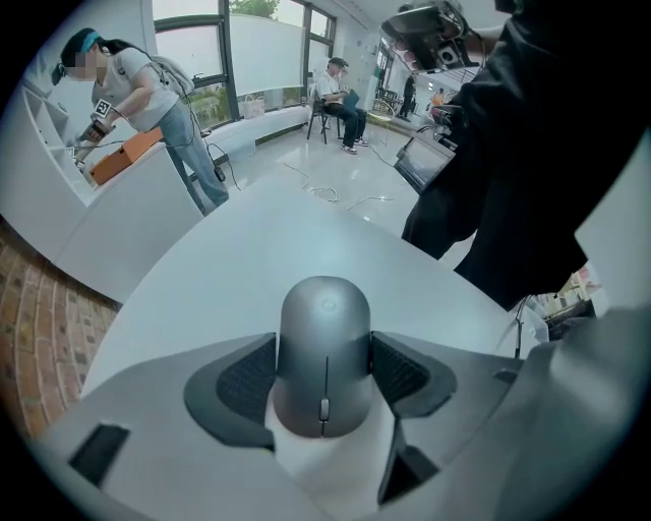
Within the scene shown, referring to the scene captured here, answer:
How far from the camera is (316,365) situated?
7.3 cm

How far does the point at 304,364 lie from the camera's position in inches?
2.93

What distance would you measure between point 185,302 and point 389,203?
61.94 inches

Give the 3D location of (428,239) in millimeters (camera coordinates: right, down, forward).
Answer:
(253, -50, 330)

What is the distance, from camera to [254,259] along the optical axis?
0.455 ft

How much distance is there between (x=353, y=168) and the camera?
162.3cm

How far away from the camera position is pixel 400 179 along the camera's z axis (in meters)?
1.607

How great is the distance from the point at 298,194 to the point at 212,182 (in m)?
1.196

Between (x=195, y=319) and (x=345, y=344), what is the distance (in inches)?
4.85

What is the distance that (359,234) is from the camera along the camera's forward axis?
168 mm

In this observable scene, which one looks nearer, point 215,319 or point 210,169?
point 215,319

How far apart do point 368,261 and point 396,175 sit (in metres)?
2.000

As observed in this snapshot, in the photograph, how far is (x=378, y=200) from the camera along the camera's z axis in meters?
1.364

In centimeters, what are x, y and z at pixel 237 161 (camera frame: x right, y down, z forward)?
(-111.5, -127.0, 161.2)

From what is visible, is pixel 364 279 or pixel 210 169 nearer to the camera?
pixel 364 279

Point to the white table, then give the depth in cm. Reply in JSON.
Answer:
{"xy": [203, 265], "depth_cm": 12.8}

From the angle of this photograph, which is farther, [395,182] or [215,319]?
[395,182]

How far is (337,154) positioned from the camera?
5.865 feet

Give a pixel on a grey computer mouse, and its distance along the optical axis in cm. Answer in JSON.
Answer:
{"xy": [322, 356], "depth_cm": 7.5}
